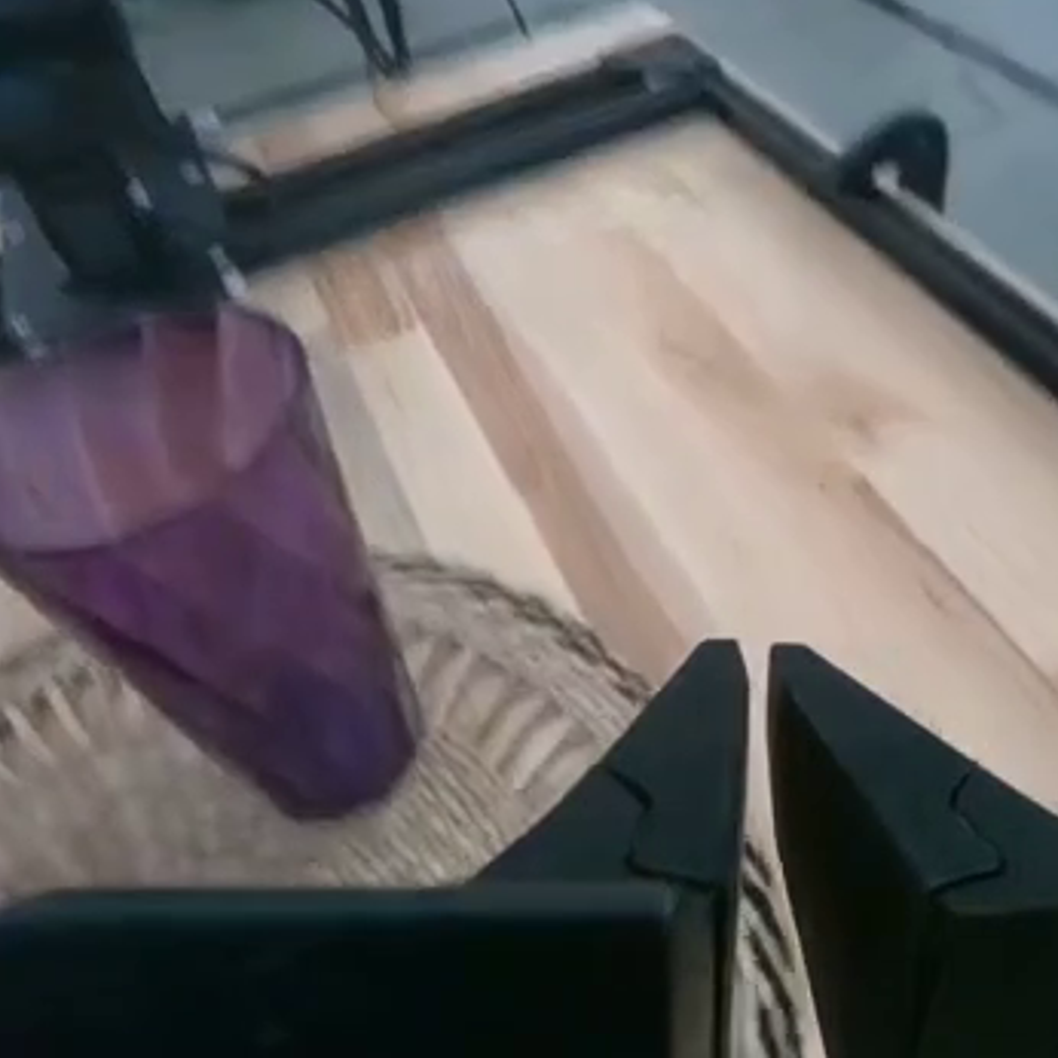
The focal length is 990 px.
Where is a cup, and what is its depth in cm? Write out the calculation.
Pixel: (142, 490)
Edge pixels: (92, 345), (224, 762)
Span in the image = √((224 - 92)² + (762 - 345)²) = 437 px
True span ≈ 12.1 cm
Distance = focal length · true span / span in the image = 990 · 12.1 / 437 = 27.4 cm
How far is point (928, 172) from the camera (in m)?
0.542
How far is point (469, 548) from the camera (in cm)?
40.6
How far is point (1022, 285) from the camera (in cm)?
46.2
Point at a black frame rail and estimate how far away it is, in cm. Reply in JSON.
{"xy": [325, 203], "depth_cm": 57.8}
